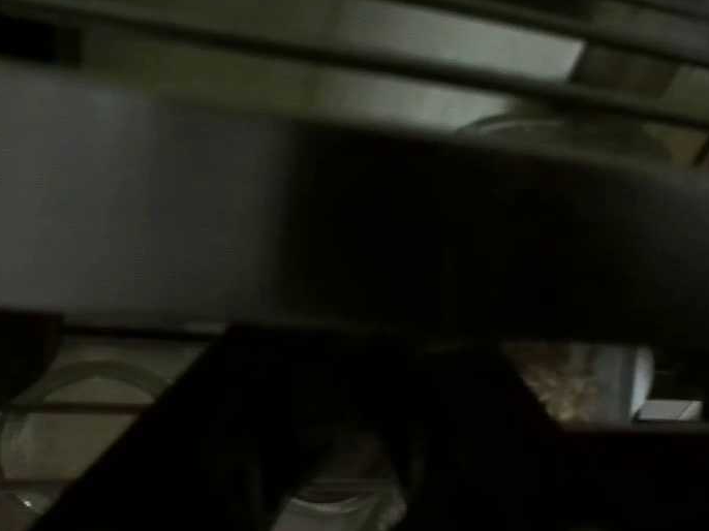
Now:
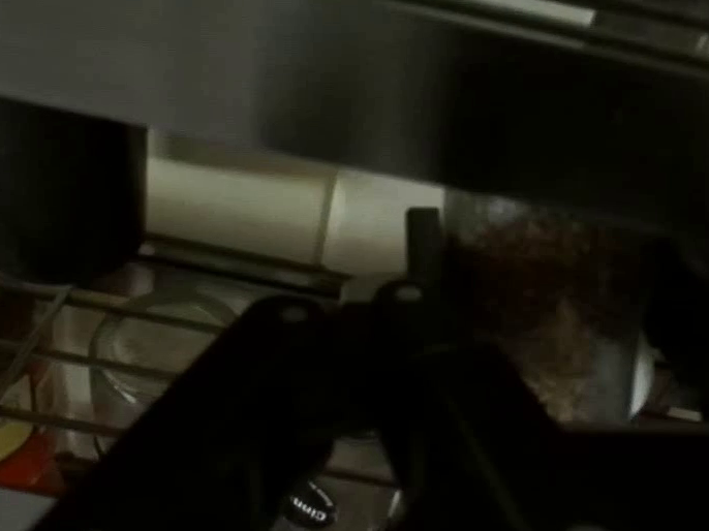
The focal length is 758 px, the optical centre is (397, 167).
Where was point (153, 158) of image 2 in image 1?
hidden
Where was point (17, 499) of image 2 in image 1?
out of view
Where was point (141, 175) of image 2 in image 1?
hidden
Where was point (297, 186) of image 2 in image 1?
hidden
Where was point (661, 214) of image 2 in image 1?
moved
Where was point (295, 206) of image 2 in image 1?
hidden
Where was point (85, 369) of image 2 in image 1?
out of view
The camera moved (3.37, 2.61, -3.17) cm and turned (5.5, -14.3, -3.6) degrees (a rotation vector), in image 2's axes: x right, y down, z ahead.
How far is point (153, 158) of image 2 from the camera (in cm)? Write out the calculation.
In image 1: hidden, so can't triangulate
Depth ≈ 21.3 cm
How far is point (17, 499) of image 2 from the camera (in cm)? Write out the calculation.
In image 1: out of view, so can't triangulate
Depth ≈ 15.9 cm
